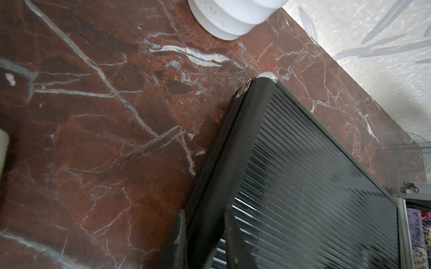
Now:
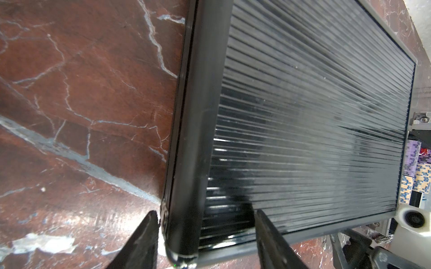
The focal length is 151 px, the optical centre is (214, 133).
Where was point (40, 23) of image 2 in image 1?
[119, 181]
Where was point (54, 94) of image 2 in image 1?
[120, 235]
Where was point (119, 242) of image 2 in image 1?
out of view
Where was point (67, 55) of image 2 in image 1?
[133, 200]
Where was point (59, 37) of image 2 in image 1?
[130, 187]
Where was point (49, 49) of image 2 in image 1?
[122, 199]
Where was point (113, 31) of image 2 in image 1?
[166, 173]
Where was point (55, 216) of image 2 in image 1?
out of view
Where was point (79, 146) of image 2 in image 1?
out of view
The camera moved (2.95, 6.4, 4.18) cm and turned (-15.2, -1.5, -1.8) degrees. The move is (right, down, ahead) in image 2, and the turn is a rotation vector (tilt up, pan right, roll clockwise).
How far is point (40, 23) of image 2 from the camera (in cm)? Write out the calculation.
Match in image 1: (119, 181)
Lens distortion: small, but non-square pixels can throw off triangulation
Depth by eye: about 9.3 cm
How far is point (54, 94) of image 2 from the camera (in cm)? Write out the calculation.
Match in image 1: (120, 235)
Lens distortion: small, but non-square pixels can throw off triangulation
Depth by eye: about 9.8 cm
